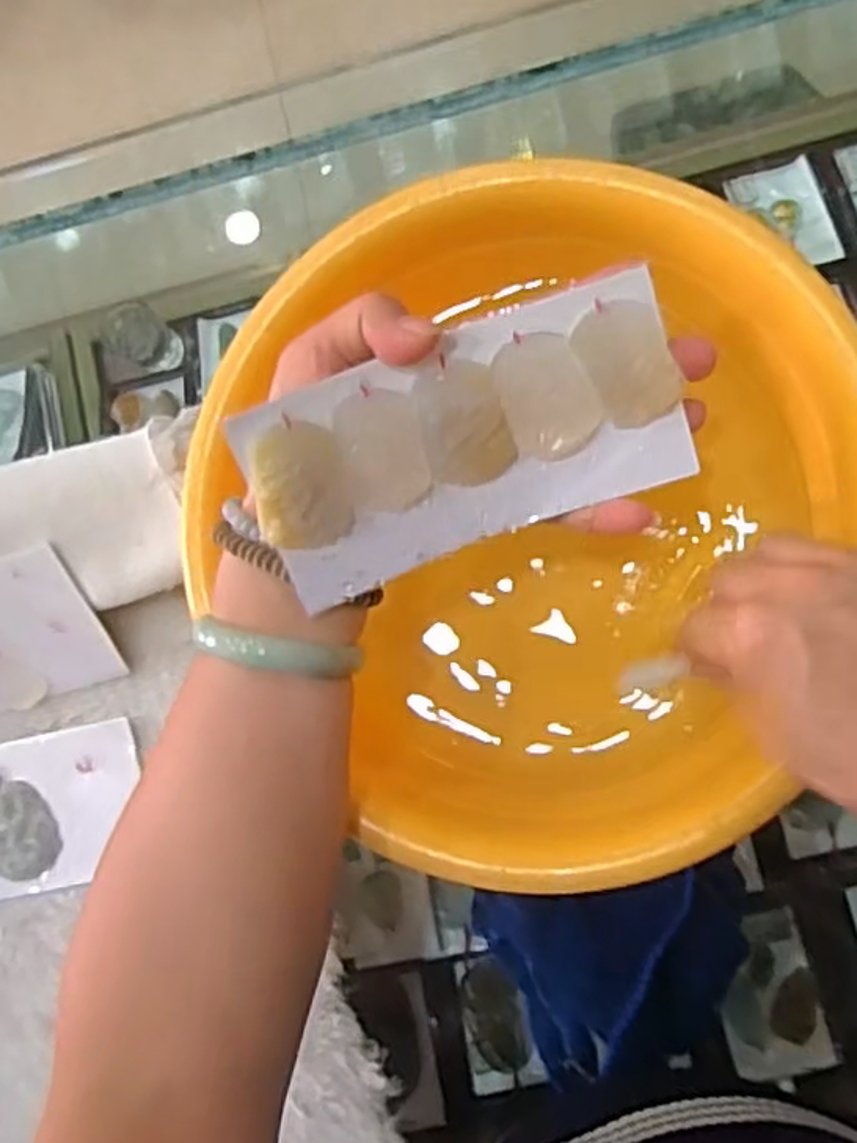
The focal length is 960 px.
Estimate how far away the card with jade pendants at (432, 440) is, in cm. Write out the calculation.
Endpoints: (258, 524), (678, 371)
Actual size ~ 15.9 cm
Size in pixels = sqrt((678 - 258)**2 + (524 - 371)**2) = 447 px
Distance = focal length * actual size / size in pixels = 960 * 15.9 / 447 = 34.1 cm
